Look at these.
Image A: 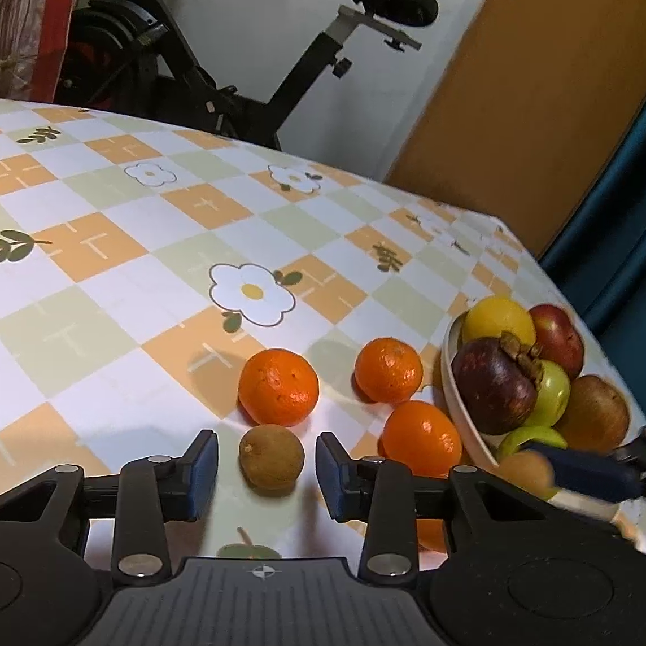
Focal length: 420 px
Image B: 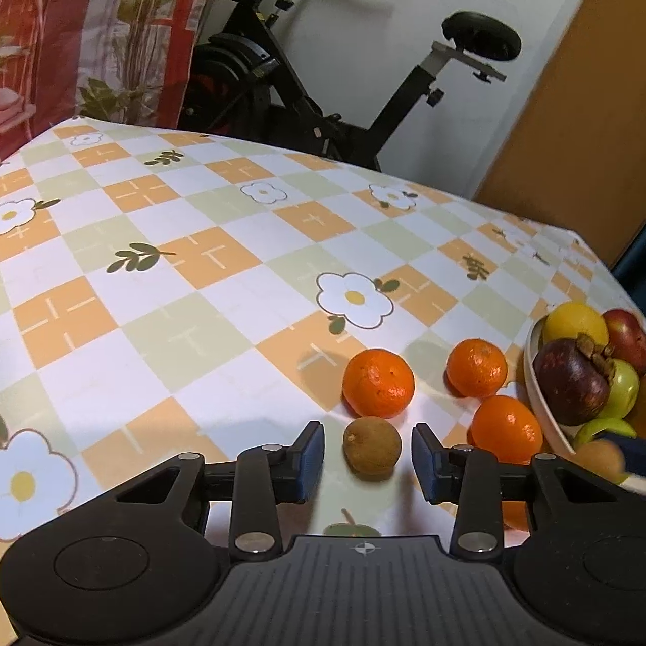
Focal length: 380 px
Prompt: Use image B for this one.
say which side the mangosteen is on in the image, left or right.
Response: Right.

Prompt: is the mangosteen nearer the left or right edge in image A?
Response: Right.

